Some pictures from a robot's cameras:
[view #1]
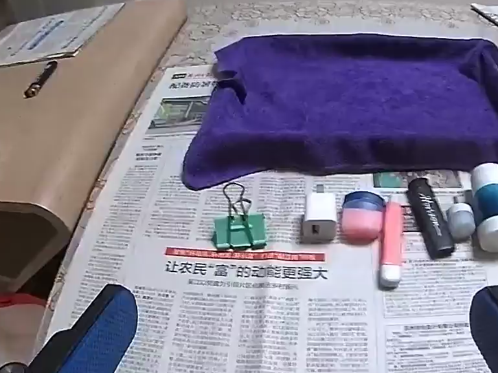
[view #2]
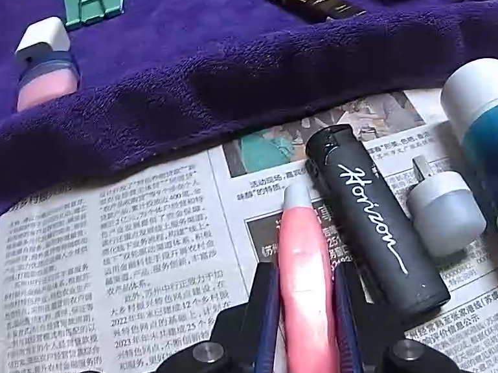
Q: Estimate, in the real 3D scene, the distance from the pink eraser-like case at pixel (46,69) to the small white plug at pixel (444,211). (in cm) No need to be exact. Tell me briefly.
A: Best guess: 20 cm.
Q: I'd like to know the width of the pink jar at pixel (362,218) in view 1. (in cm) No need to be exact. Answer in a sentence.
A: That'd be about 4 cm.
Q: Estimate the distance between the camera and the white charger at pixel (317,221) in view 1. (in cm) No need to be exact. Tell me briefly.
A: 31 cm from the camera.
